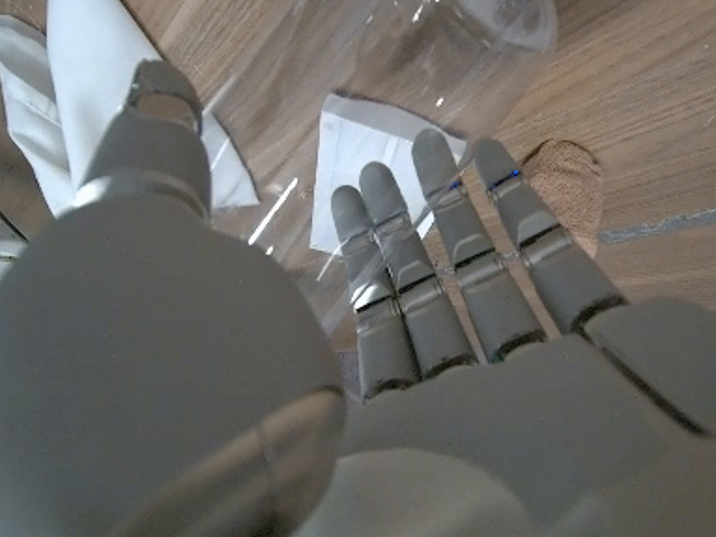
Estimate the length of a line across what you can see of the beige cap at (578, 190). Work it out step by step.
Actual size ~ 6.5 cm
Opposite edges: (541, 145), (601, 218)
Size in pixels = sqrt((601 - 541)**2 + (218 - 145)**2) = 94 px
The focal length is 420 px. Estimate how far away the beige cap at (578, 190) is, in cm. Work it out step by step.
Depth = focal length * actual size / size in pixels = 420 * 6.5 / 94 = 29.0 cm
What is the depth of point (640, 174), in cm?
31.5
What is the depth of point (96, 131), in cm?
29.8
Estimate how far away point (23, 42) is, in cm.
30.3
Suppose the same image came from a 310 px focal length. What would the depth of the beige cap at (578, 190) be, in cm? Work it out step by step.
Depth = focal length * actual size / size in pixels = 310 * 6.5 / 94 = 21.4 cm
